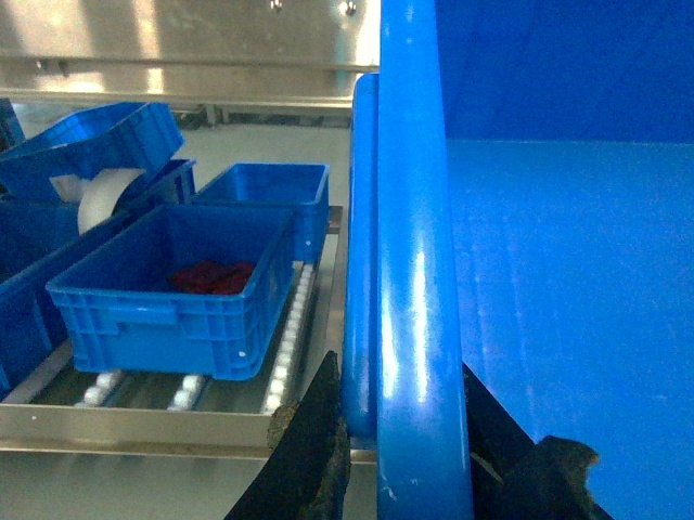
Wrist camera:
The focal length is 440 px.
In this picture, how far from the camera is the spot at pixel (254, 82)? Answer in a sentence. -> From the look of it, the spot at pixel (254, 82) is 0.380 meters from the camera.
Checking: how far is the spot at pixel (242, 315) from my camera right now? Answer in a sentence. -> Relative to the camera, the spot at pixel (242, 315) sits at a depth of 0.688 meters.
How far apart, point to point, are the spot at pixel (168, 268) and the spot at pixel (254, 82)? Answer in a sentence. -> In the real scene, the spot at pixel (168, 268) and the spot at pixel (254, 82) are separated by 0.773 meters, point to point.
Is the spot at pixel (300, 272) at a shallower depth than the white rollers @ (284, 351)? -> no
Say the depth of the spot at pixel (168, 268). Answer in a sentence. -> The distance from the camera to the spot at pixel (168, 268) is 1.044 meters.
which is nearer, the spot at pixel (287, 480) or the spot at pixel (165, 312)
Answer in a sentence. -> Of the spot at pixel (287, 480) and the spot at pixel (165, 312), the one in front from the camera's view is the spot at pixel (287, 480).
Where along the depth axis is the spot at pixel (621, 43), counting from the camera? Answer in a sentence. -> The z-distance from the camera to the spot at pixel (621, 43) is 0.216 meters.
